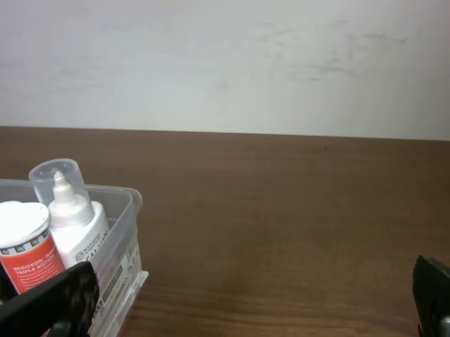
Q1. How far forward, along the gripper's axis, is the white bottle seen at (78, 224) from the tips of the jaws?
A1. That'd be 108 millimeters.

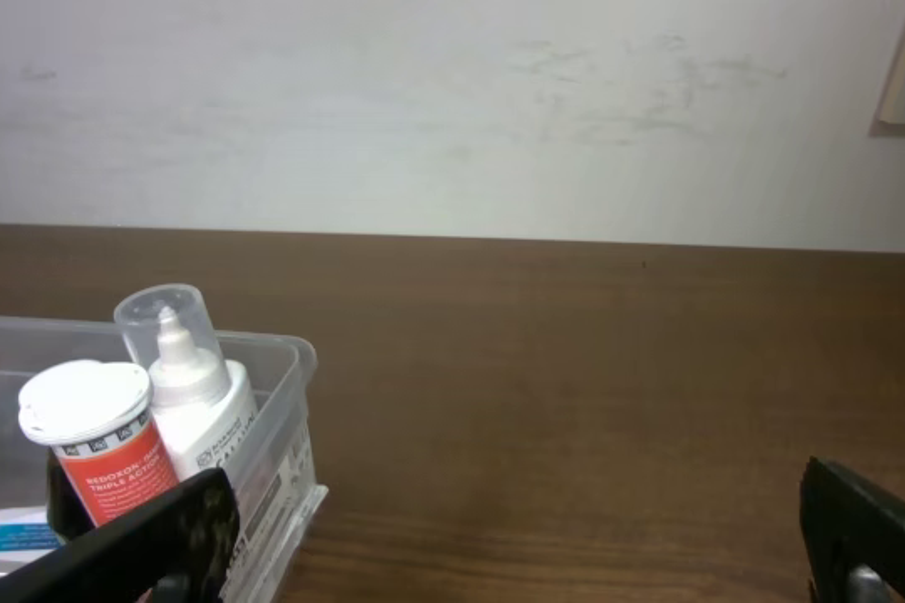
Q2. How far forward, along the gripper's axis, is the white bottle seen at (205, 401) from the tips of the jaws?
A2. That'd be 109 millimeters.

